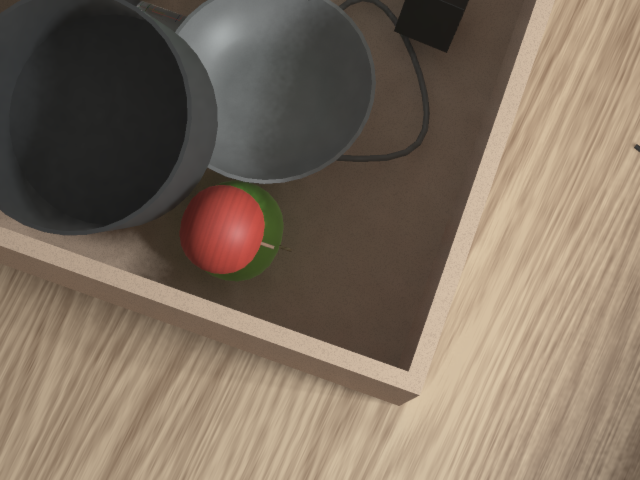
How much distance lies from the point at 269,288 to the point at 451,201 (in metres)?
0.166

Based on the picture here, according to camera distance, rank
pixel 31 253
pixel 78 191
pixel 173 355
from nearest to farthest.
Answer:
pixel 31 253 < pixel 78 191 < pixel 173 355

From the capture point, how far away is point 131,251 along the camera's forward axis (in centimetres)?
108.5

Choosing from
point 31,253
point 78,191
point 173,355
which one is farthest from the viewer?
point 173,355

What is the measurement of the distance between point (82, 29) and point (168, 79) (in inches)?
3.02

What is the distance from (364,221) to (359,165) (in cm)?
4.7

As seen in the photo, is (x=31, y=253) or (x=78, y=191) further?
(x=78, y=191)

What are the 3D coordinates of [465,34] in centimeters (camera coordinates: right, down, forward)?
(12.2, -17.3, 111.4)

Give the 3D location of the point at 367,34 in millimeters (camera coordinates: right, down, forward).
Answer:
(40, -173, 1114)

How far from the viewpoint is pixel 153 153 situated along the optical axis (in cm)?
99.5

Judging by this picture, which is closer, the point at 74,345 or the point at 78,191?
the point at 78,191

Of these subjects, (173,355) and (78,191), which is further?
(173,355)

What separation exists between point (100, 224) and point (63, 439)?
0.187 m

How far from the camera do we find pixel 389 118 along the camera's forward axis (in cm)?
110.3

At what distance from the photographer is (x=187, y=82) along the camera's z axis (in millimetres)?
897

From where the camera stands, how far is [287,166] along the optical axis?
102.1 centimetres

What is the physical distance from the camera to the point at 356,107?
40.46 inches

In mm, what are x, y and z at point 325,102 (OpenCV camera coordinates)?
(4, -109, 1048)

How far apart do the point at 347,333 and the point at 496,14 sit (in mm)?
298

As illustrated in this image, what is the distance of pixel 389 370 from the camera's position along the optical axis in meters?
0.854

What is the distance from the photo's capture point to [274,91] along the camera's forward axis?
1051 millimetres

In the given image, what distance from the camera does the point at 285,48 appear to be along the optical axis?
1.061 meters

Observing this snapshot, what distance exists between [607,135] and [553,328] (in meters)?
0.169
